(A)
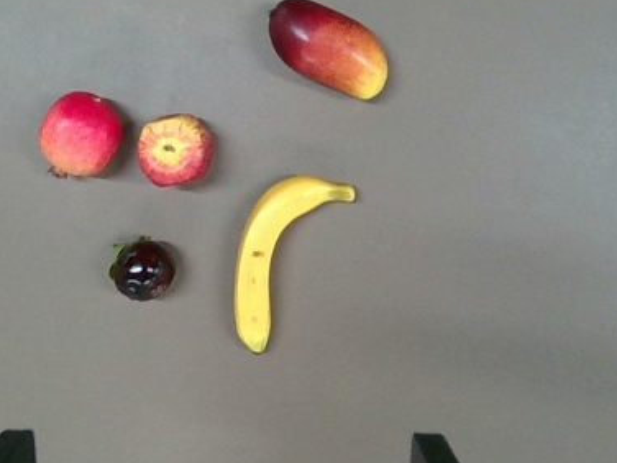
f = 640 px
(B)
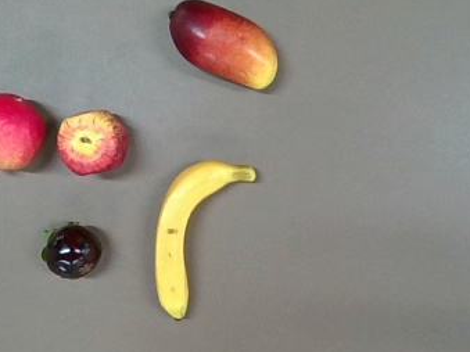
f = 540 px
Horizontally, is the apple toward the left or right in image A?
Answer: left
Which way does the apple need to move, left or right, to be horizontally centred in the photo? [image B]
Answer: right
